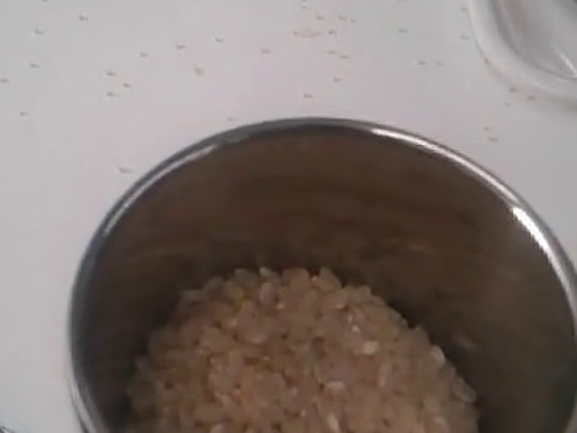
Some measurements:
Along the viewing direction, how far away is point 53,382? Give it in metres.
about 0.173 m

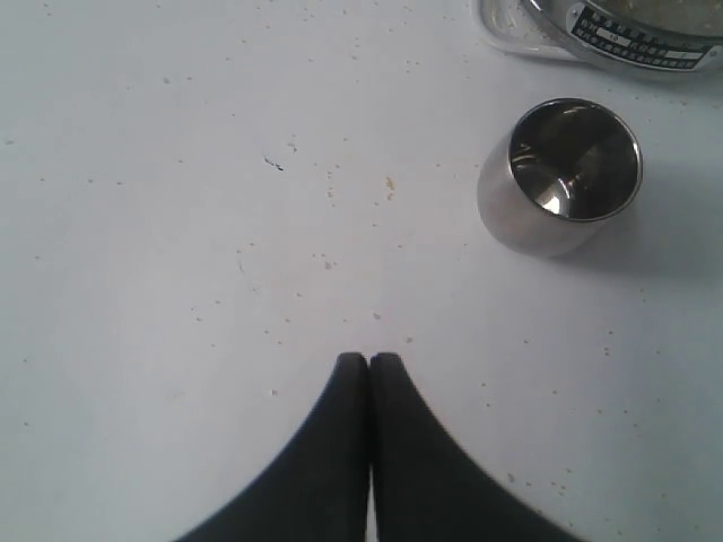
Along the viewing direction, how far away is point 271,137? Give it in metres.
about 0.352 m

